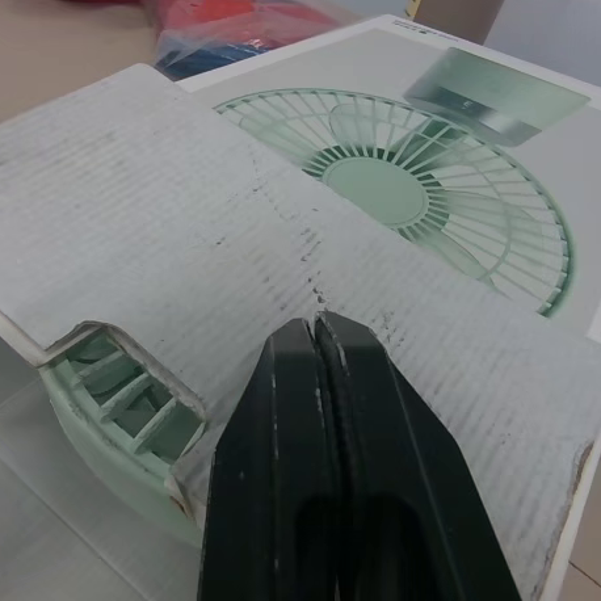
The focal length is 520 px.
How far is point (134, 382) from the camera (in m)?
0.101
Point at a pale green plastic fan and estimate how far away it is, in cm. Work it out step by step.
Pixel: (436, 184)
Edges: (284, 89), (571, 267)
Apparent span = √((571 − 284)² + (267 − 89)²) = 338 px
Physical span ≈ 10.3 cm
Distance = focal length × physical span ÷ apparent span = 520 × 10.3 ÷ 338 = 15.8 cm
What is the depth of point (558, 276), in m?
0.126
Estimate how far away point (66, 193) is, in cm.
11.8
